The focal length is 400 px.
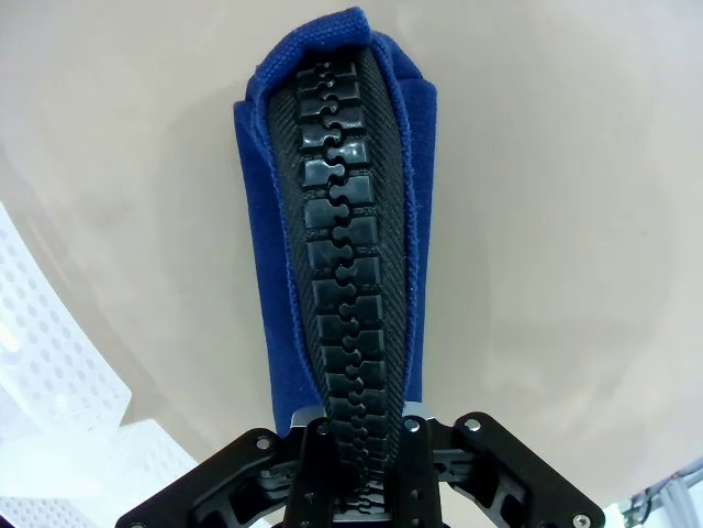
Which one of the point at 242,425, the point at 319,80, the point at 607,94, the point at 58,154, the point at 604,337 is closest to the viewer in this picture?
the point at 319,80

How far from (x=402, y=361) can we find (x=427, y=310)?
0.108 m

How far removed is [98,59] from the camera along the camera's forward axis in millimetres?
137

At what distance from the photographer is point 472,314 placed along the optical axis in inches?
7.35

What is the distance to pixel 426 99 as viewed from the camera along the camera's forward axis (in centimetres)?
13.7

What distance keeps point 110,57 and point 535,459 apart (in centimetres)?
21.7

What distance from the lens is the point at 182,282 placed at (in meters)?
0.186

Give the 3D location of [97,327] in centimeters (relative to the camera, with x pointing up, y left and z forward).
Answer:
(-3.3, 15.0, 20.1)

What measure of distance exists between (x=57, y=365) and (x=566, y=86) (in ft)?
0.931

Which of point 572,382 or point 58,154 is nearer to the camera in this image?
point 58,154

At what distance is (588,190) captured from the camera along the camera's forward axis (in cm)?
15.6

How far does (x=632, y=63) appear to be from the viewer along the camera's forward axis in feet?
0.418

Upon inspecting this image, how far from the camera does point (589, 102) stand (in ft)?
0.455

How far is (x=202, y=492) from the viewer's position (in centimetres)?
8.0

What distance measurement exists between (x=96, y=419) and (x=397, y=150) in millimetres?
218

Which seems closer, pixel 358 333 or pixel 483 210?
pixel 358 333

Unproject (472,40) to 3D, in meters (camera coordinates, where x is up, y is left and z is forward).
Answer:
(0.090, -0.047, 0.132)

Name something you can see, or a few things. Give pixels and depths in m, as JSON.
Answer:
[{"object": "pouch", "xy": [330, 230], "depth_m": 0.070}]
